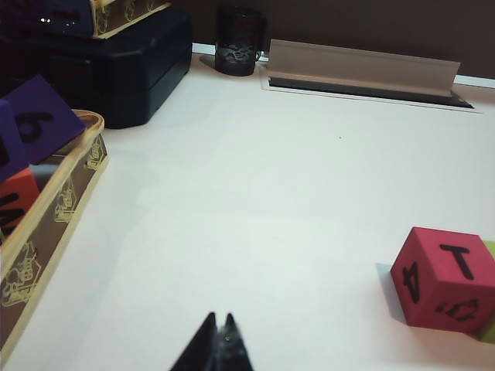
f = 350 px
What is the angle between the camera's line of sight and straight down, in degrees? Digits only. 55
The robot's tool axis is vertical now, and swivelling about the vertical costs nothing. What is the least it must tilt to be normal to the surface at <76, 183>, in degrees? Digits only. 89
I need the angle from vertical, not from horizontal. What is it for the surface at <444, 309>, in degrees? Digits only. 1
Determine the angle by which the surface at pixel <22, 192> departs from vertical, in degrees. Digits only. 8
